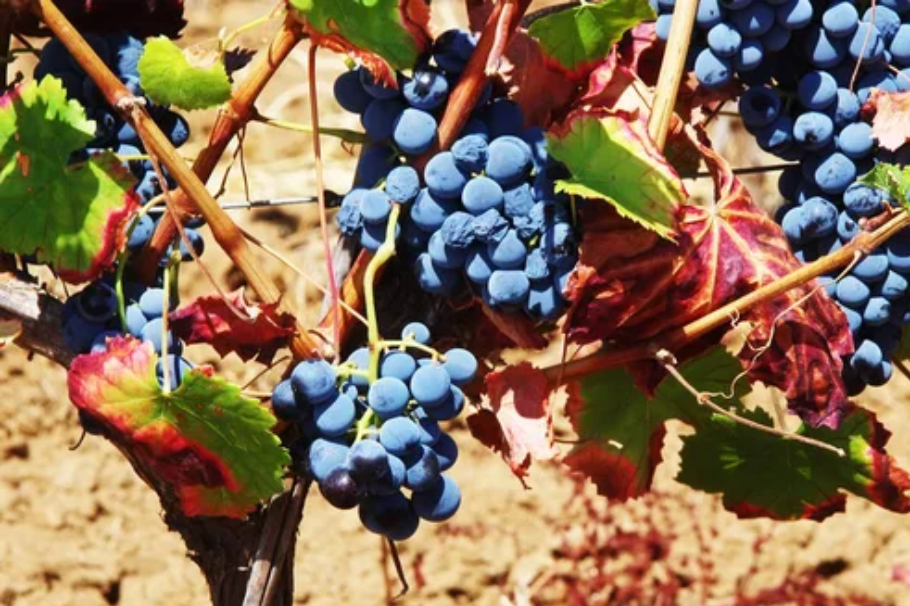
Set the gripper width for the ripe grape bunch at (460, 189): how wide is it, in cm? 7.7 cm
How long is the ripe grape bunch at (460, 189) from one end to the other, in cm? 11.4 cm
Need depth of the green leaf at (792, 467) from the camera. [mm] 949 mm
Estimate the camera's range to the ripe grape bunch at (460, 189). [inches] 32.3 in
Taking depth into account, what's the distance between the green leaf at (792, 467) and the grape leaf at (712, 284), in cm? 13.4 cm
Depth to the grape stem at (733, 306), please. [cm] 83.3 cm
